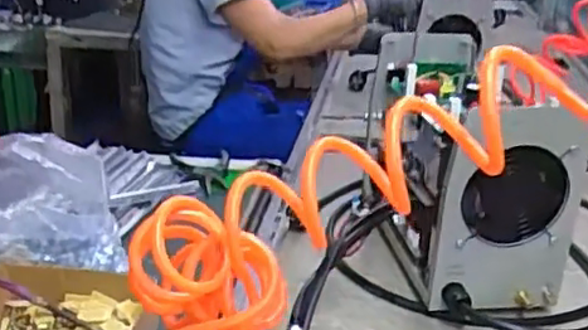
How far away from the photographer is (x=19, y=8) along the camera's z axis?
2.61 meters

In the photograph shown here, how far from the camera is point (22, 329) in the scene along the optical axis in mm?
706

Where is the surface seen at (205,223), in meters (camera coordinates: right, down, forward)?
(-0.058, 0.040, 0.497)

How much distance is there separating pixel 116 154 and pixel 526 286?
25.73 inches

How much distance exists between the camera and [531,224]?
819 mm

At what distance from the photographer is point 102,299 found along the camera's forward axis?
739 millimetres

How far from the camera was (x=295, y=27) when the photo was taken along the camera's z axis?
4.906ft

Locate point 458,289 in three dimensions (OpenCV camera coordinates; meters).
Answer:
(0.177, 0.134, 0.797)

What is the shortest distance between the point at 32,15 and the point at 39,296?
2.07m

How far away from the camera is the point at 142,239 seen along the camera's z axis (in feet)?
1.59

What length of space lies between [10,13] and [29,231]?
204.6 cm

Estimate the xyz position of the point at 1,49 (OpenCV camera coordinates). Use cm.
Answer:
(-87.7, -33.8, 232.2)

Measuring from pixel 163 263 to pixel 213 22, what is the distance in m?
1.12

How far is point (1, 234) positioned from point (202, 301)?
1.185 feet

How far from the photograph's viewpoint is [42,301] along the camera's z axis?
71.9 cm

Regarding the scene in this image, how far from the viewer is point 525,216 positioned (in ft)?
2.67

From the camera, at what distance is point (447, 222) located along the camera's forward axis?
77.5 cm
